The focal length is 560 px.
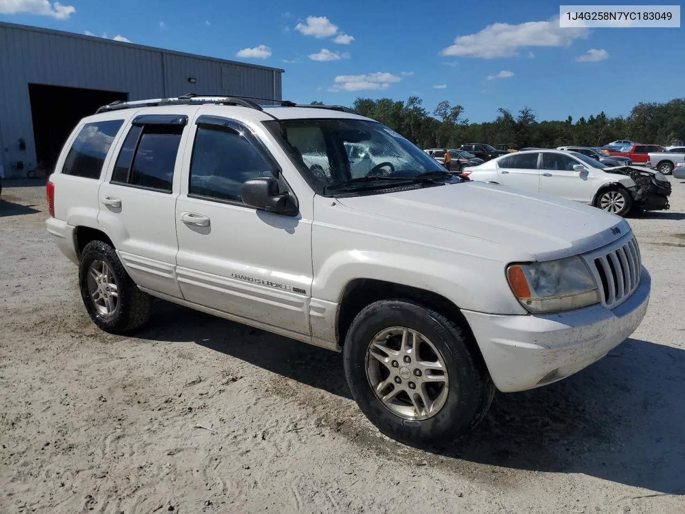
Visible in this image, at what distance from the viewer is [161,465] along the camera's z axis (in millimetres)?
2877

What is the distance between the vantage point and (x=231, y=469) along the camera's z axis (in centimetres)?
284

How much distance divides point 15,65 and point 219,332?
20.3 meters

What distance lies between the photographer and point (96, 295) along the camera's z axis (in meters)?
4.89

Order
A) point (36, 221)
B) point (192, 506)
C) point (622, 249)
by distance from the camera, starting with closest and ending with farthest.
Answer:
point (192, 506), point (622, 249), point (36, 221)

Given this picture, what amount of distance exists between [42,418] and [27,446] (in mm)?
317

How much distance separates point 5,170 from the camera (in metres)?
20.8

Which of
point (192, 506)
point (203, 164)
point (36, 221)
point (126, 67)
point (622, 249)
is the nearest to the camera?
point (192, 506)

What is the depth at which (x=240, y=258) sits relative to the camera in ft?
11.8

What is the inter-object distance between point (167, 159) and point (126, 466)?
2.19 meters

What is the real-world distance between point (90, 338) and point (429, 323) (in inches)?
127

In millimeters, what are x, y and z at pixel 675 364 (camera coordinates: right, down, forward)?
(2463, 795, 4117)

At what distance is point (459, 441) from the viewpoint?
312cm

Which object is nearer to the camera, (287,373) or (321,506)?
(321,506)

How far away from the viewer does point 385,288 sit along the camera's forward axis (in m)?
3.13

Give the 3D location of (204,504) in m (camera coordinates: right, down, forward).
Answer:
(-0.64, 1.15, 2.58)

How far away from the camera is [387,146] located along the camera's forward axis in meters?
4.14

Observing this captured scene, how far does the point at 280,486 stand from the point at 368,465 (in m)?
0.48

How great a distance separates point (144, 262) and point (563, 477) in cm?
315

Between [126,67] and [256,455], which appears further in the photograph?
[126,67]

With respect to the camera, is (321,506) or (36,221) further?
(36,221)

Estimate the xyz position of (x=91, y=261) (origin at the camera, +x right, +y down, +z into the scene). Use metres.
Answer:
(-2.16, 0.04, 4.78)

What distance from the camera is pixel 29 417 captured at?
336 cm
